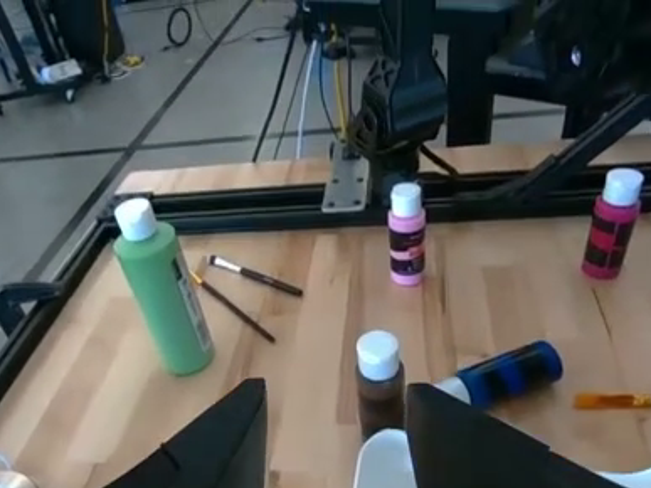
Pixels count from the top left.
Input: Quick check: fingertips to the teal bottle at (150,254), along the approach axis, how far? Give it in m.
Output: 0.303 meters
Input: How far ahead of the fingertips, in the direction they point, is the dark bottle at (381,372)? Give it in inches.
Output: 8.7 inches
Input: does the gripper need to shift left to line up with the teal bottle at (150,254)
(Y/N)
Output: Y
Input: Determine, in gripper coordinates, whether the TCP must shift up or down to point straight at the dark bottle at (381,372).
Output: Down
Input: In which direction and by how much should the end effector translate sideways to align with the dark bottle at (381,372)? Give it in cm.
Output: Right by 4.9 centimeters
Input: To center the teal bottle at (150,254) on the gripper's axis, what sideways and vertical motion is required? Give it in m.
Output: Left by 0.114 meters, down by 0.047 meters
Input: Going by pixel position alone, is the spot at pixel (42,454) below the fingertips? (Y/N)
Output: Y
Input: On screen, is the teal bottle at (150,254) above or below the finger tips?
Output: Above
